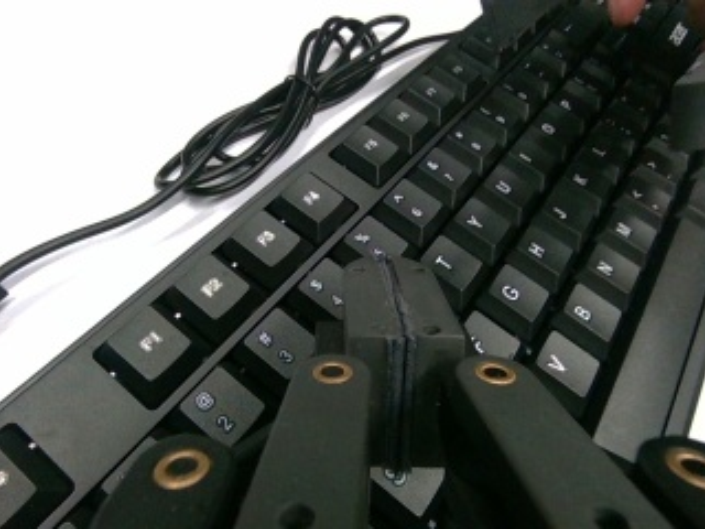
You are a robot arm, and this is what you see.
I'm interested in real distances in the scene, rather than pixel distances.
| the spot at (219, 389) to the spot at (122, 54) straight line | 154mm |
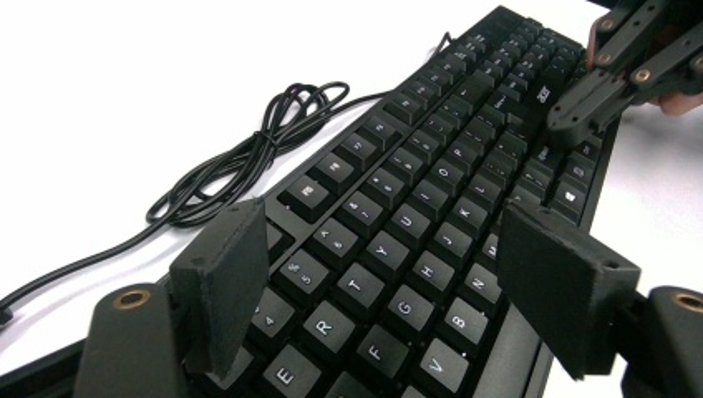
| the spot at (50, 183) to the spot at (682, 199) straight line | 353mm |
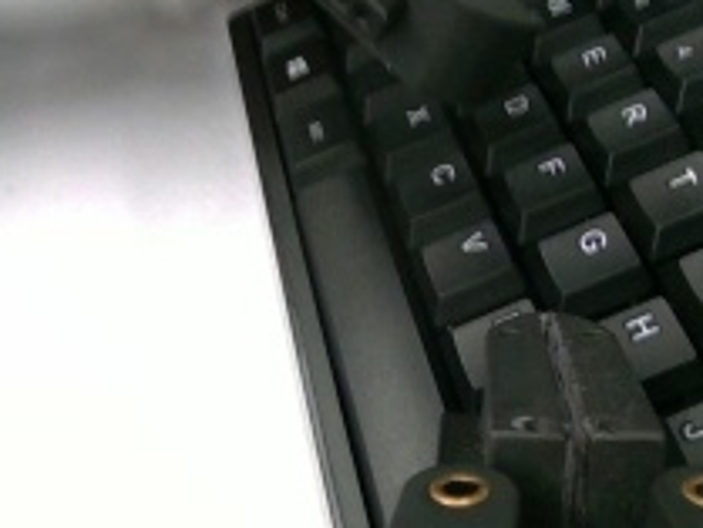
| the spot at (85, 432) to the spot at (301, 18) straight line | 110mm |
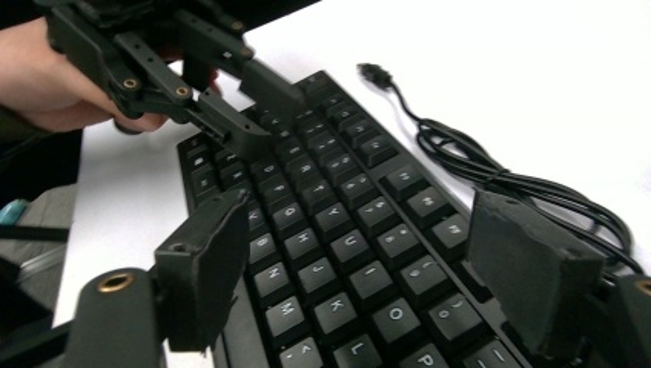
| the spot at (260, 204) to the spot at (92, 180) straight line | 178mm |
